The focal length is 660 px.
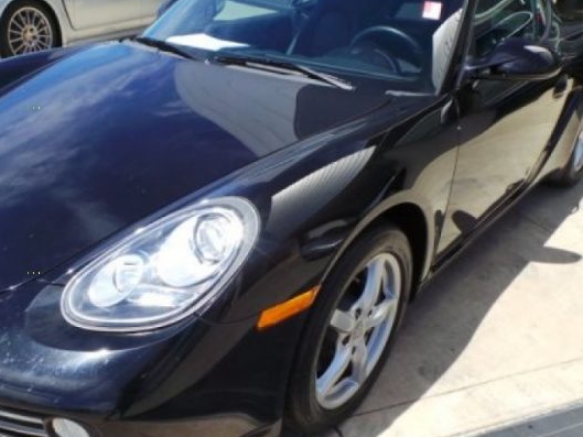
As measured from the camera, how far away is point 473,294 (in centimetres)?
293

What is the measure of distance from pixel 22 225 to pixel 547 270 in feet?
8.05

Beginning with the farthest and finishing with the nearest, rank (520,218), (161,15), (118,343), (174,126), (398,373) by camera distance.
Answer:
(520,218), (161,15), (398,373), (174,126), (118,343)

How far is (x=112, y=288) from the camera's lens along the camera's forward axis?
1.48 meters

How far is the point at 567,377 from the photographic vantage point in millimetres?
2438

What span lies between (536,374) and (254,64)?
1531 mm

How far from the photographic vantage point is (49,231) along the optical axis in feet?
5.26

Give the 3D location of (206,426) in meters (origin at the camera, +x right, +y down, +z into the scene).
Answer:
(-0.20, 0.49, 1.52)

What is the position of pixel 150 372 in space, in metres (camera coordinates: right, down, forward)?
(-0.30, 0.33, 1.39)

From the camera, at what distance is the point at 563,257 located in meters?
3.29

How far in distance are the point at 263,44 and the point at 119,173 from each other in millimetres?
1046

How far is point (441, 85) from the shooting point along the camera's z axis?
2330mm

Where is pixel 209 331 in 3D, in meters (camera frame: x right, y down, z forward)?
(-0.18, 0.25, 1.45)

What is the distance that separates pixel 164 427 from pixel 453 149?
1387mm

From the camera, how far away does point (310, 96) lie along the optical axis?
218cm

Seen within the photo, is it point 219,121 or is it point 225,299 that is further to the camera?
point 219,121

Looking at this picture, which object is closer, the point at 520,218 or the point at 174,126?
the point at 174,126

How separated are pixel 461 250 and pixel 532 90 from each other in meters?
0.81

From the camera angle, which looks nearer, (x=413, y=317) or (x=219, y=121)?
(x=219, y=121)

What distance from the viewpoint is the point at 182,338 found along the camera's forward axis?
56.0 inches

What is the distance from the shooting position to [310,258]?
1.64 metres

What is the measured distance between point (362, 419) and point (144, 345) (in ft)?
3.23

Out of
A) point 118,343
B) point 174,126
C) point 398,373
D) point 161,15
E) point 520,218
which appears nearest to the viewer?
point 118,343
